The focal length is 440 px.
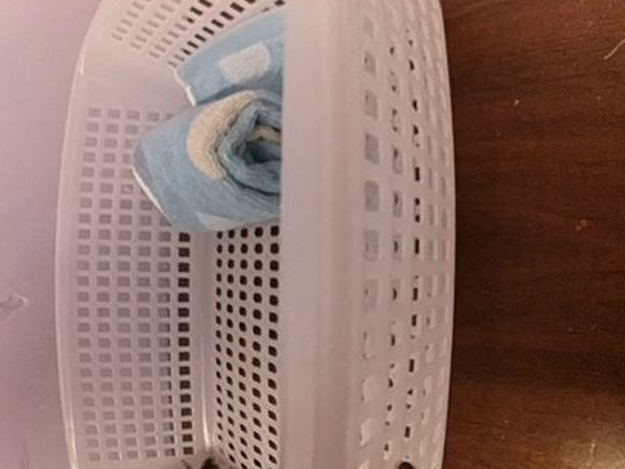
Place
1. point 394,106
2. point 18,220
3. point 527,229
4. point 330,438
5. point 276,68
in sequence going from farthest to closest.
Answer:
point 18,220, point 276,68, point 527,229, point 394,106, point 330,438

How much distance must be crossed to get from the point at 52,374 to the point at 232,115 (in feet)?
1.101

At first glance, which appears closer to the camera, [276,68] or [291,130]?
[291,130]

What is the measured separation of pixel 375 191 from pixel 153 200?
0.659 feet

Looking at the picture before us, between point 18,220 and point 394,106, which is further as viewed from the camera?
point 18,220

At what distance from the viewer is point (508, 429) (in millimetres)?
136

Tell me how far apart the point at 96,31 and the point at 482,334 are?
0.276m

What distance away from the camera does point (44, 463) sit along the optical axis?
0.334 m

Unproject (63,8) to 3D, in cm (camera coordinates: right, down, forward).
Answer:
(-24.9, -23.2, 35.2)

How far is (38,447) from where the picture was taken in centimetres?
33.2

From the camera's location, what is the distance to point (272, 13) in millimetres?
196

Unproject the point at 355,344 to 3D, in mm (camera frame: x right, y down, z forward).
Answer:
(7, 18, 68)

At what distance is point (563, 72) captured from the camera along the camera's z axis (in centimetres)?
12.7

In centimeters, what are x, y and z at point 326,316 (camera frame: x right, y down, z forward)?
(0.2, 1.3, 6.6)

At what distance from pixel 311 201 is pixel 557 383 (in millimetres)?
113

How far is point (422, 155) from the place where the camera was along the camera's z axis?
0.119 m

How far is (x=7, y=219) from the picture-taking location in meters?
0.328

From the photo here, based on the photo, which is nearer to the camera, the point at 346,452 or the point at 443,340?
the point at 346,452

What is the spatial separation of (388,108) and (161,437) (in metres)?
0.278

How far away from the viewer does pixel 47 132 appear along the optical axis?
1.151 ft

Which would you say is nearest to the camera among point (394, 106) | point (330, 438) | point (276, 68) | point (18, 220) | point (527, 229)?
point (330, 438)

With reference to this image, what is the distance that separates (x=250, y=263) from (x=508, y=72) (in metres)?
0.172

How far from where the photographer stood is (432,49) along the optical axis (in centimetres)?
13.7
